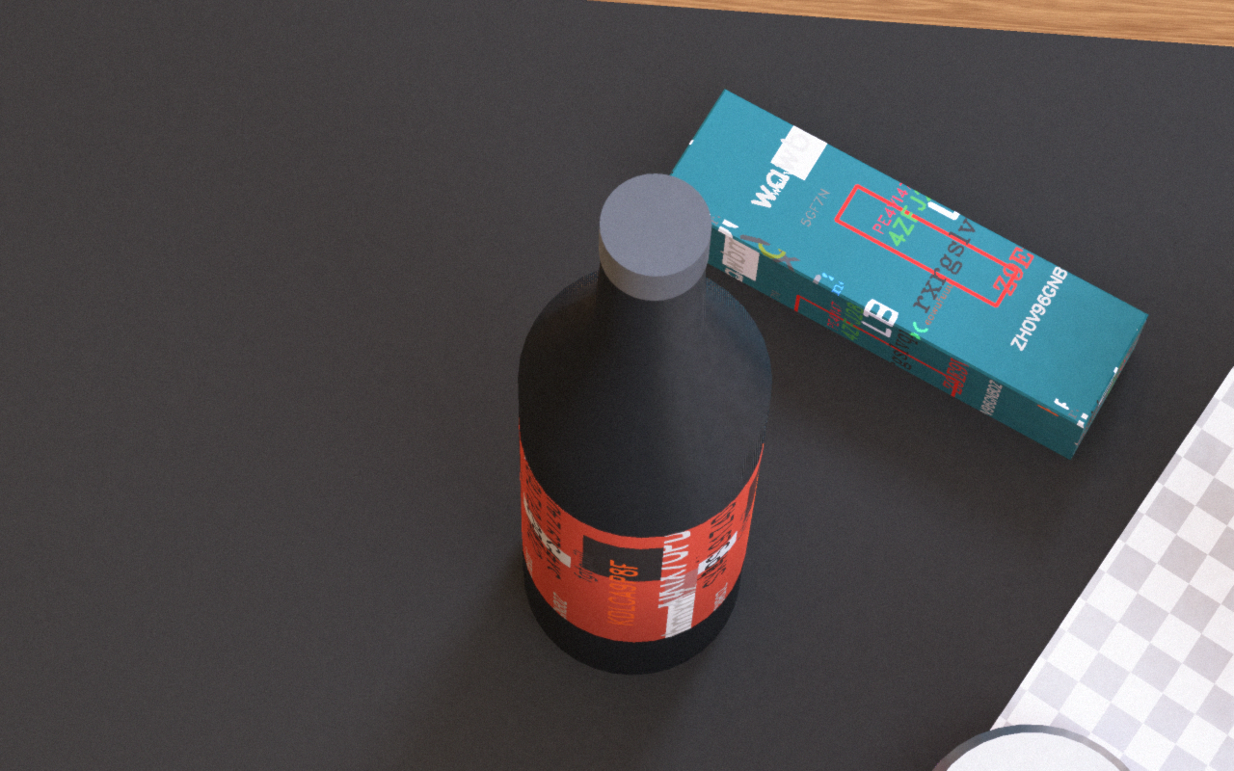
width of the box at (907, 276)	6 cm
the box at (907, 276) end-to-end length	17 cm
depth to the box at (907, 276)	120 cm
estimated depth of the bottle at (640, 440)	99 cm
